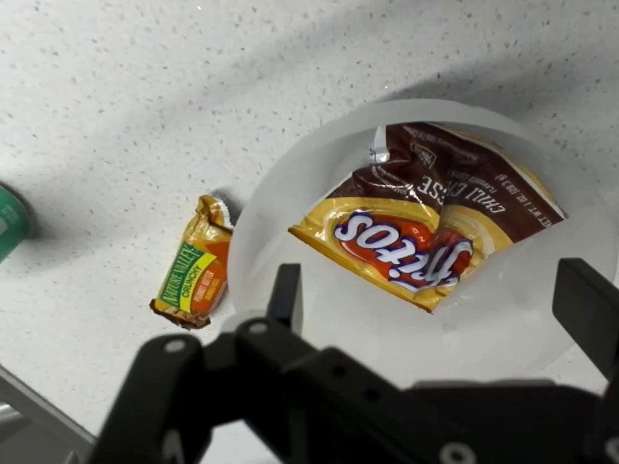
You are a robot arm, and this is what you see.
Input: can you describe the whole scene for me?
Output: a black gripper is hovering over a speckled white countertop. a translucent white bowl holds a crumpled fritos bag, and a small nature valley packet lies just to the left of the bowl. part of something green pokes in at the left edge.
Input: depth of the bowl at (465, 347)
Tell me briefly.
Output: Estimated at 33.0 centimeters.
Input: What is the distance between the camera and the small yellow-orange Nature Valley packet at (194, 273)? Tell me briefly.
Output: 32.9 centimeters from the camera.
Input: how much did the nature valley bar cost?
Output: can't tell from a photo
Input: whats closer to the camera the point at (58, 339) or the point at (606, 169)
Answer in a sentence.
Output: It's the point at (606, 169).
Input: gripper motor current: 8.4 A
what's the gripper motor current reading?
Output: 8.4 A
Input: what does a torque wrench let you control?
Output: how tightly a bolt is turned
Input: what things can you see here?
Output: there's a fritos packet in a whitish bowl, a nature valley packet, part of something green and a black gripper, all over a speckled white counter.
